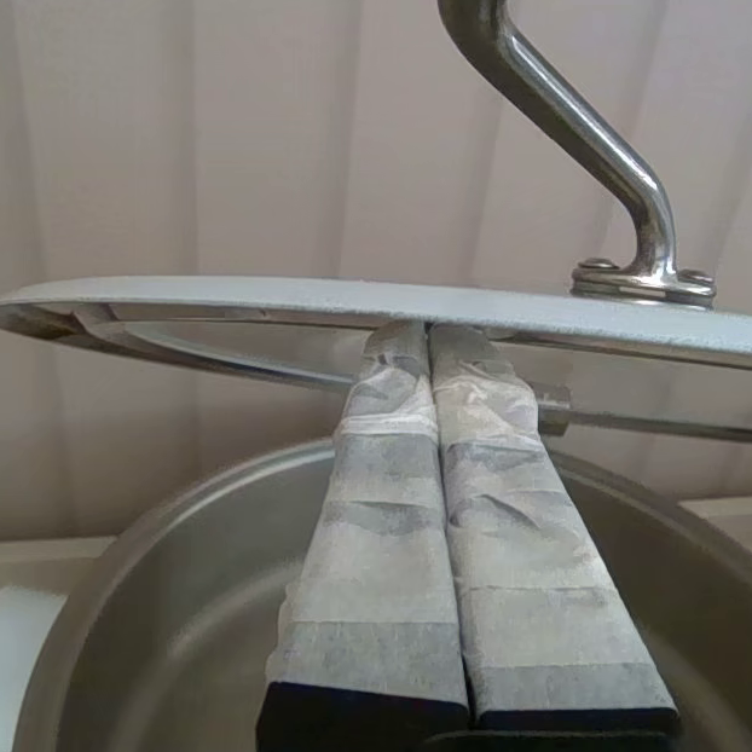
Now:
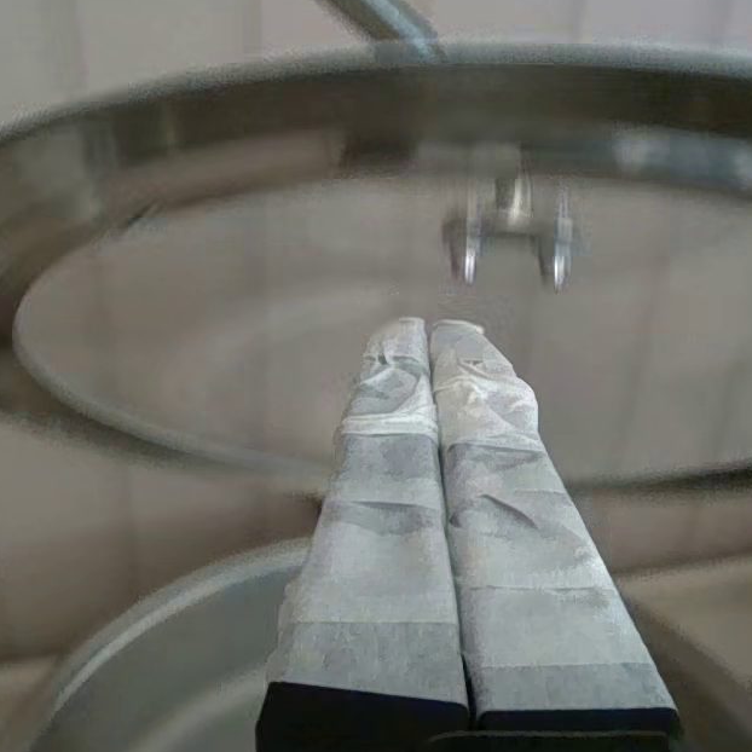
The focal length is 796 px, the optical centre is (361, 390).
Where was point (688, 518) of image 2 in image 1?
[732, 450]
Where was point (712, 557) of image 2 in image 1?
out of view
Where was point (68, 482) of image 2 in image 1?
[138, 365]
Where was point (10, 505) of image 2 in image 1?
[82, 384]
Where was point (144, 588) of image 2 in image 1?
[202, 475]
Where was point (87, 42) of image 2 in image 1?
out of view
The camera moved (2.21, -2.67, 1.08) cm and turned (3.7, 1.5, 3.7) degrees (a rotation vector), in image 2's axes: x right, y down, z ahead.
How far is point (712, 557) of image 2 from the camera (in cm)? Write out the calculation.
Match in image 1: out of view, so can't triangulate
Depth ≈ 54.7 cm
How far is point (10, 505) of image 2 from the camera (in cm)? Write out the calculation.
Match in image 1: (82, 384)
Lens distortion: small
With the camera's turn undone = (82, 384) rotated by (-3.7, -1.5, -3.7) degrees = (60, 455)
Disparity in x = 60 - 10 = 50 px
Pixels from centre = 60 - 361 = -301 px
Depth = (focal length × move right - pixels from centre × move ahead) / disparity = (796 × 2.21 - (-301) × 1.08) / 50 = (1759.16 - (-325.08)) / 50 = 2084.24 / 50 = 41.7 cm
